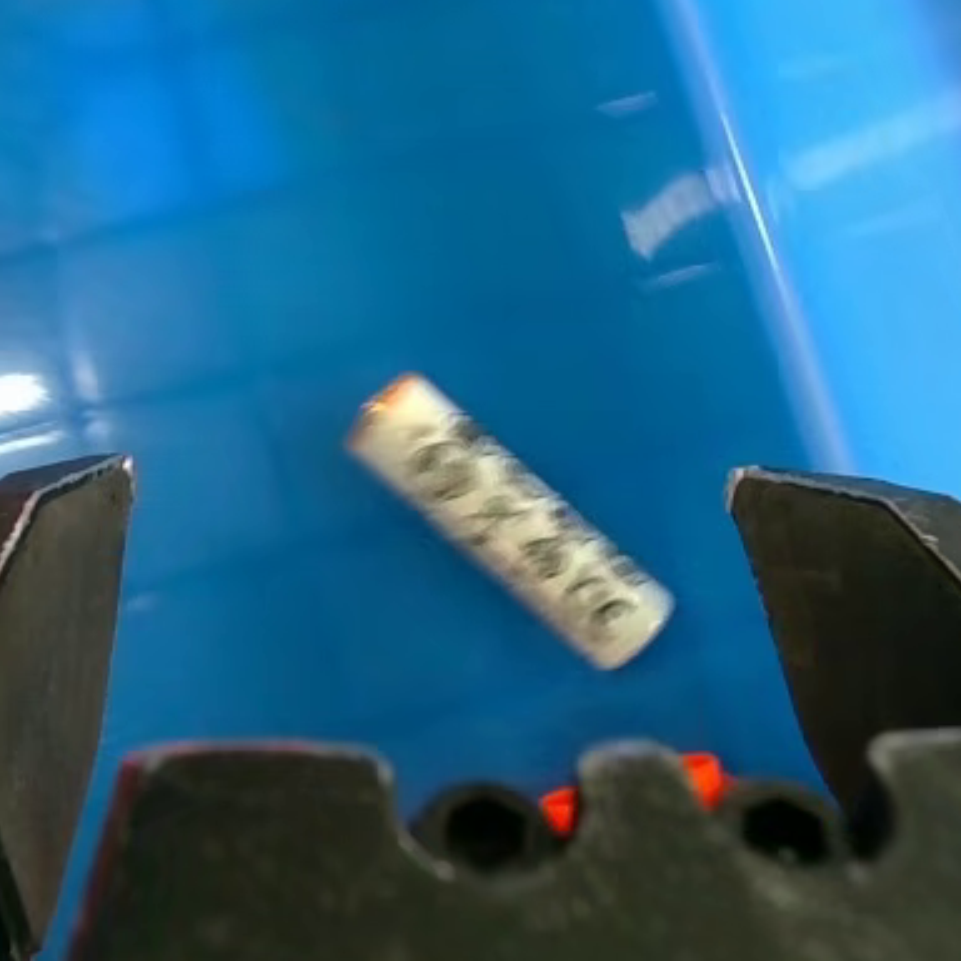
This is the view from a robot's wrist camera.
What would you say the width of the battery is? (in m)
0.015 metres
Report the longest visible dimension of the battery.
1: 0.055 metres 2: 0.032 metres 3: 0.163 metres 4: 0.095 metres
1
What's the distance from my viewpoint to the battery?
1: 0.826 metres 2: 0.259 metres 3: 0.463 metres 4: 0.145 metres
4
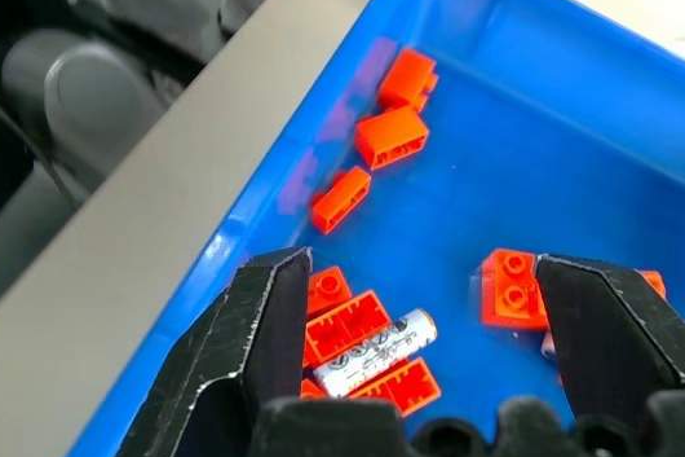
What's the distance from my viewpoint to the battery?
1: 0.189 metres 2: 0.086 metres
1
